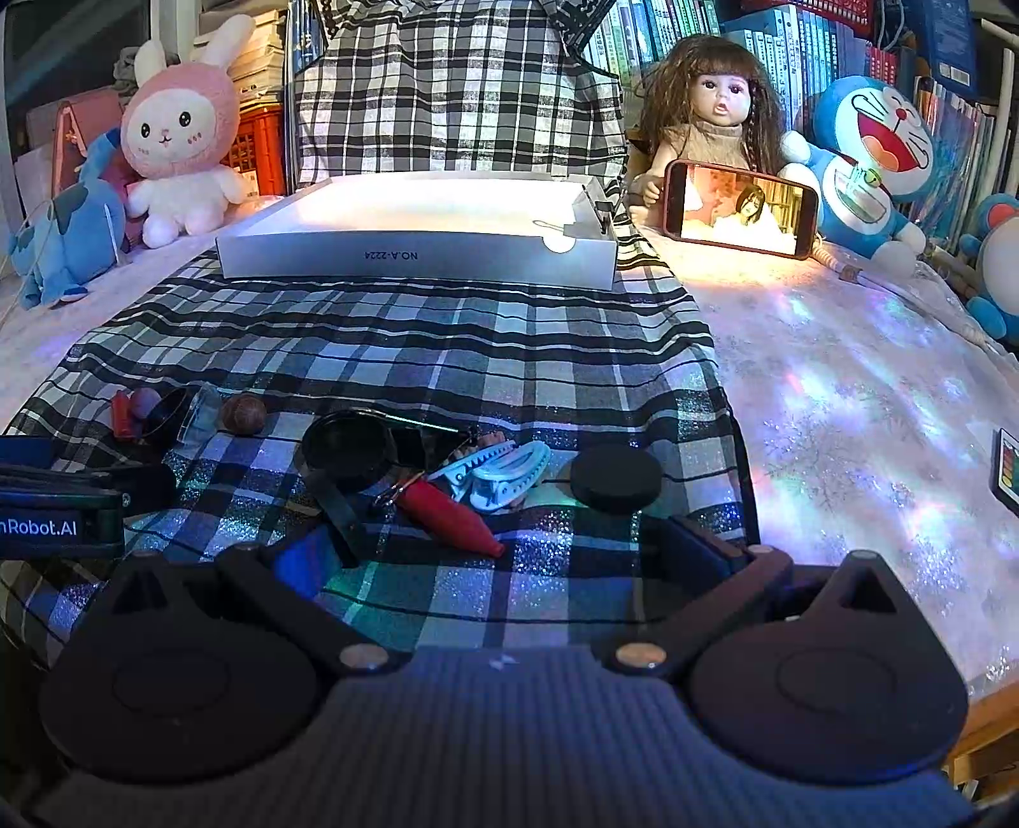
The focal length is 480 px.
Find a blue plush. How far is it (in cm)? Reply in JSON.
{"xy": [872, 159], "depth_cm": 35.3}
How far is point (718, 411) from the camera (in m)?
0.190
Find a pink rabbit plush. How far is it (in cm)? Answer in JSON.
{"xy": [178, 127], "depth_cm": 37.8}
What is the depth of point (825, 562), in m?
0.136
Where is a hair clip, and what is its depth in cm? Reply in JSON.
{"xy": [504, 478], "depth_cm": 15.6}
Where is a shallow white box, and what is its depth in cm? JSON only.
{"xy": [462, 234], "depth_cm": 28.6}
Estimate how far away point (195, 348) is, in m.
0.248
